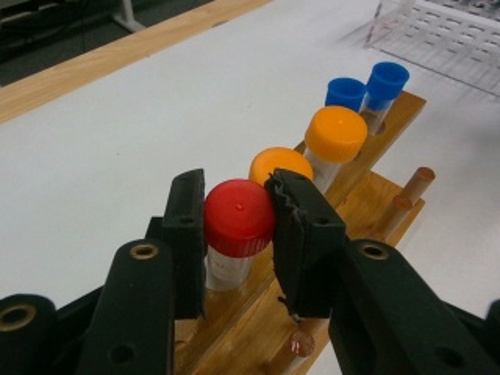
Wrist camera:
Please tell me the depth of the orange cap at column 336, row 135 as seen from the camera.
0.124 meters
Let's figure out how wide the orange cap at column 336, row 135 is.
0.020 meters
